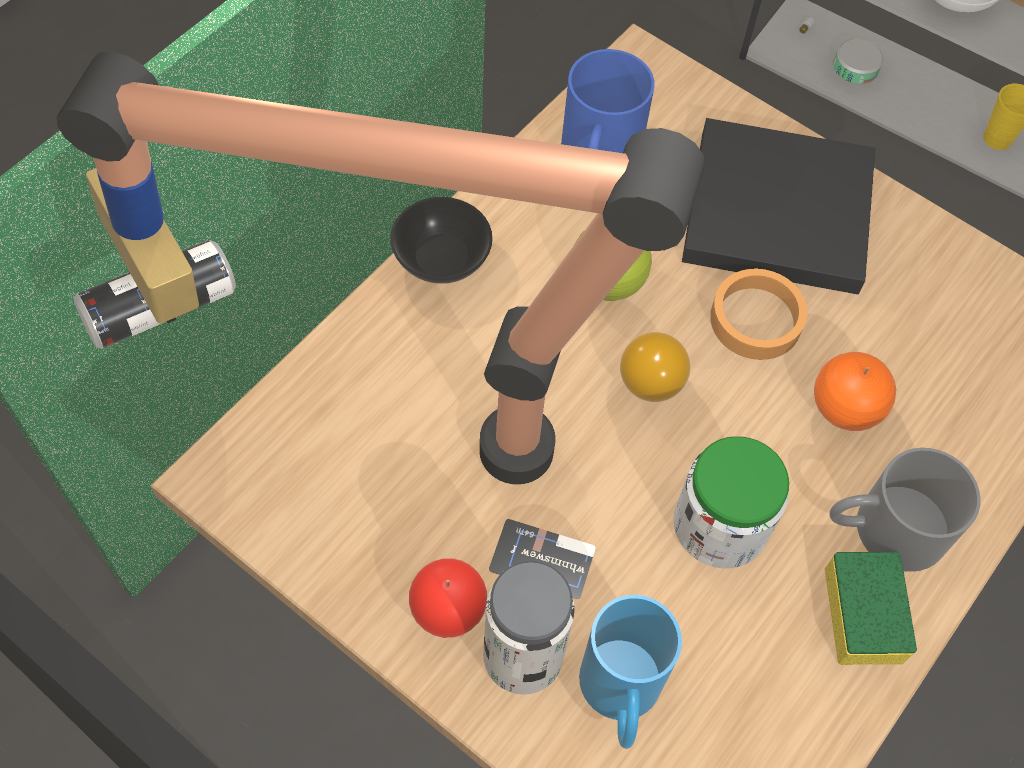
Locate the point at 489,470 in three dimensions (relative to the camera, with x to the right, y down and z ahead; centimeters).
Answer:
(-2.1, 8.0, 119.4)

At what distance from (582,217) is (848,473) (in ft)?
1.247

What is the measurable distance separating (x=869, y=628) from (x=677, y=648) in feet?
0.652

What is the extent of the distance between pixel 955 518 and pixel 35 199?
0.888m

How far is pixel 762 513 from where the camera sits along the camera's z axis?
3.545 feet

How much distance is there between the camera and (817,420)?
49.00 inches

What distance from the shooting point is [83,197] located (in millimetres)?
1234

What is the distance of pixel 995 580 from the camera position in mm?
1911

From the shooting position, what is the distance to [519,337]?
1010 mm

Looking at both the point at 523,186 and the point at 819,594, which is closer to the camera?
the point at 523,186

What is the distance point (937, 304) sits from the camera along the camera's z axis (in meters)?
1.315

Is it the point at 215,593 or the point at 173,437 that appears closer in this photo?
the point at 173,437

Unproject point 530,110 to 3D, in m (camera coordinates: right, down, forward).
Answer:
(0.033, -0.491, 2.314)

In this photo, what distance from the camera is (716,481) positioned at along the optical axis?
1.093 meters

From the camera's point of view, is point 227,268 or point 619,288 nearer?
point 227,268

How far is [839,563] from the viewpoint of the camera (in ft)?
3.715

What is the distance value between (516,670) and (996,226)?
1.536 metres
